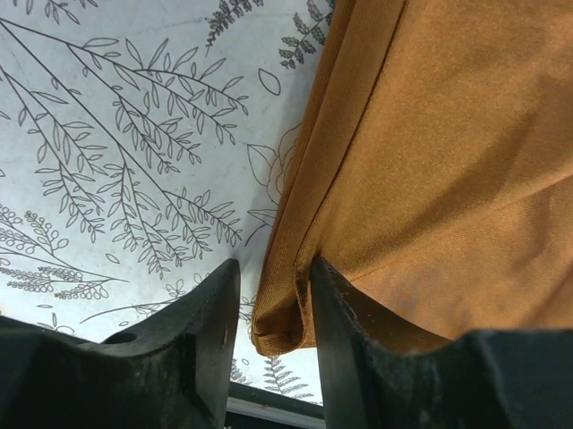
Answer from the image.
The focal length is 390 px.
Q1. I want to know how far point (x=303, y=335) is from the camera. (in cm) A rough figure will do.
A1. 17

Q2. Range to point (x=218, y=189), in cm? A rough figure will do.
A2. 13

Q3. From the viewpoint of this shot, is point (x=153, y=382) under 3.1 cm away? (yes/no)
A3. no

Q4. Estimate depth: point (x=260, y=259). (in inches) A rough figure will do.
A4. 6

